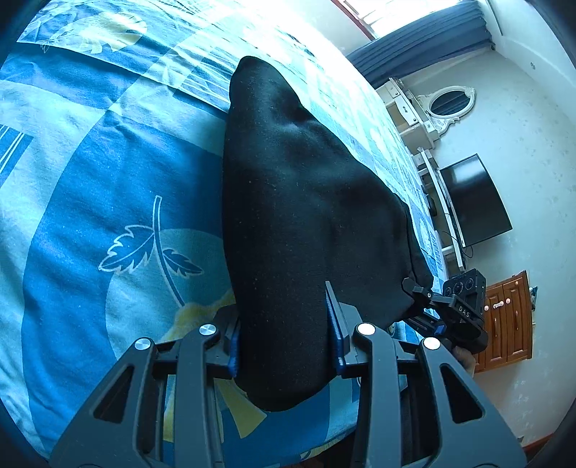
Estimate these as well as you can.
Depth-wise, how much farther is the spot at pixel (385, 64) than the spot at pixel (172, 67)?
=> By about 1949 mm.
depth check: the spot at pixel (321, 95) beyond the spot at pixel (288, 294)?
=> yes
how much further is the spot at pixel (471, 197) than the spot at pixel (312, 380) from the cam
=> 1362 mm farther.
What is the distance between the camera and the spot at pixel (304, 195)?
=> Close to 132 mm.
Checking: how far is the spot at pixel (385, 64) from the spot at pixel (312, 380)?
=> About 3307 mm apart.
